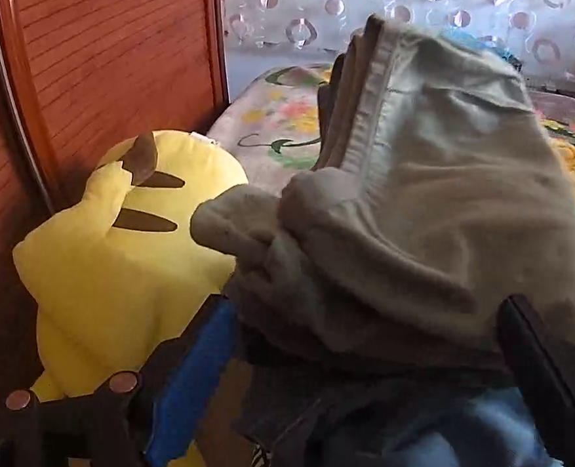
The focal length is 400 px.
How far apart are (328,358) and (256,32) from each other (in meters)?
2.02

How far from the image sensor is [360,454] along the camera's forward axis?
123 millimetres

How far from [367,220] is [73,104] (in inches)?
23.61

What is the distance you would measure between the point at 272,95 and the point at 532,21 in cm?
141.6

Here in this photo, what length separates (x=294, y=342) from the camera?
0.15 metres

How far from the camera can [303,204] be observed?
116 mm

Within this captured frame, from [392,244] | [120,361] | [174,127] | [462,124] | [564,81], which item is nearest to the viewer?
[392,244]

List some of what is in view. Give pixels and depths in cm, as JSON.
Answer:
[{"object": "grey pants", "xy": [416, 204], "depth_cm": 14.4}]

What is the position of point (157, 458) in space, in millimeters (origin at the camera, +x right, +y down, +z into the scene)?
(-27, 43, 67)

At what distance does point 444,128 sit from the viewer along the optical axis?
0.634ft

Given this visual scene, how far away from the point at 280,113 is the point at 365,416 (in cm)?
90.7

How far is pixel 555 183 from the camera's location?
137 mm

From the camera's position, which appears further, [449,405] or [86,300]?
[86,300]

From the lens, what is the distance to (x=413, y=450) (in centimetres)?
12.0

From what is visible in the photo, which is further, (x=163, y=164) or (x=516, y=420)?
(x=163, y=164)

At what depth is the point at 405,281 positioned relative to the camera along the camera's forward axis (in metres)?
0.11

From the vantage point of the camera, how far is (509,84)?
0.689 ft

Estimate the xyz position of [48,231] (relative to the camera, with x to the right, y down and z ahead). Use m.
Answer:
(-0.253, 0.003, 0.371)
